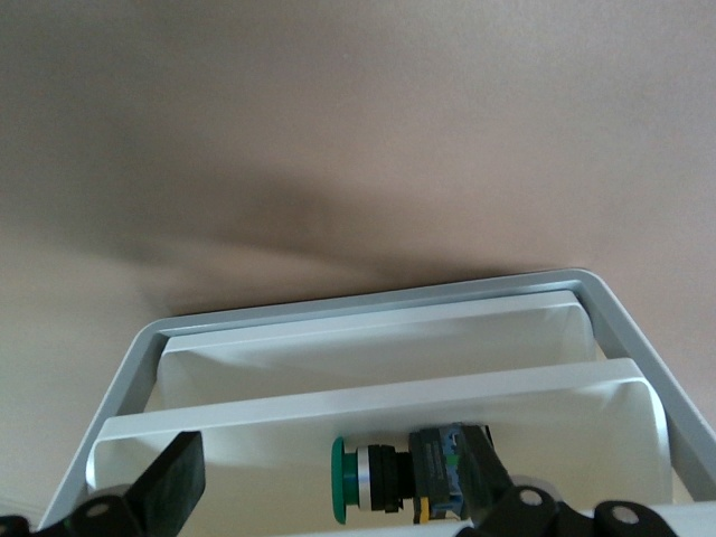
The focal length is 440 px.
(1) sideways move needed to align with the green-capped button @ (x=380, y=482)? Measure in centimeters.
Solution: right by 1.9 cm
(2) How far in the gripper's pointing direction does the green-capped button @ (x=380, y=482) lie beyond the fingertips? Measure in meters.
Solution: about 0.025 m
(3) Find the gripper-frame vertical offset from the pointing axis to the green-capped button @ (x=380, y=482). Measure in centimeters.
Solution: down by 3.3 cm
